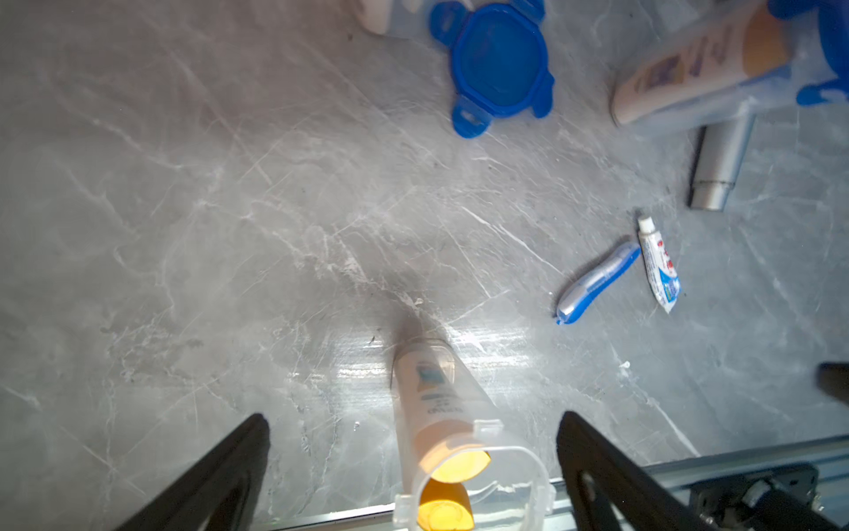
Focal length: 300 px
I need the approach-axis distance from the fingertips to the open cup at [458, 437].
I'd say 4.1 cm.

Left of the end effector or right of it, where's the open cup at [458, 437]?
I'd say right.

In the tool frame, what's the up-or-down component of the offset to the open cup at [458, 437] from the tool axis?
6.4 cm down.

